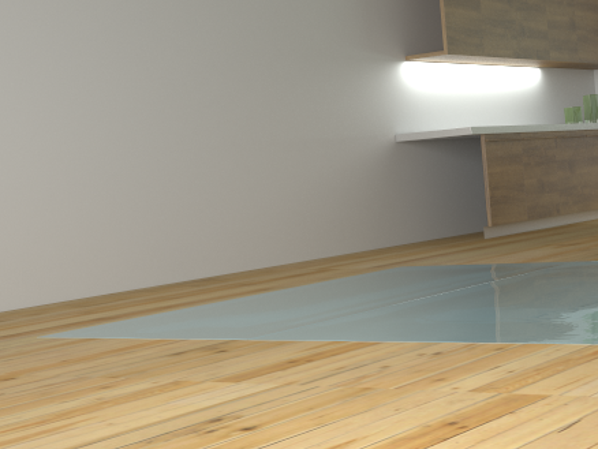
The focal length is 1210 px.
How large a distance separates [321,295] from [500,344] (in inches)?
81.0

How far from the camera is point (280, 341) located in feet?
13.3

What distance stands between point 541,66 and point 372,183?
263cm

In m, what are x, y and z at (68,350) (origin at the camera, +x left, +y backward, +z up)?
(0.79, -4.39, -0.43)

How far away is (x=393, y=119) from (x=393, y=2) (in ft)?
2.87

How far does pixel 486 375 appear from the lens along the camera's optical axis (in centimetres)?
300

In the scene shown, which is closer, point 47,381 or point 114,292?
point 47,381

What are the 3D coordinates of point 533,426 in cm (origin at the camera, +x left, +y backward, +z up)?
(-46, -238, -40)

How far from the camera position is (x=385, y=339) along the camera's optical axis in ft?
12.7

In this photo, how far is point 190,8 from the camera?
7251 millimetres

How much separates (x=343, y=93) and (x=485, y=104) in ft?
6.06

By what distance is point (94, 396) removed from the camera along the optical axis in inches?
131

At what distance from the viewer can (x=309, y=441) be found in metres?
2.47

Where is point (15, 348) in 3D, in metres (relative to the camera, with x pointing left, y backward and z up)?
(1.01, -4.59, -0.44)

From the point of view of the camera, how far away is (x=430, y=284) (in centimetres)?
552

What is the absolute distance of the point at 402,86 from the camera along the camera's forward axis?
884cm

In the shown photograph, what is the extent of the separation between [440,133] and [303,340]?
4692 mm

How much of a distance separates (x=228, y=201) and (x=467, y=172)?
2.68 metres

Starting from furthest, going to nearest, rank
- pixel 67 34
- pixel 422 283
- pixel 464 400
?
pixel 67 34
pixel 422 283
pixel 464 400

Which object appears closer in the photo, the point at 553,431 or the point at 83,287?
the point at 553,431

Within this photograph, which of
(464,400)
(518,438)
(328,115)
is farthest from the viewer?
(328,115)

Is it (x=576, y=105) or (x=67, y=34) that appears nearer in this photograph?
(x=67, y=34)

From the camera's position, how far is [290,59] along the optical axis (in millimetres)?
7907
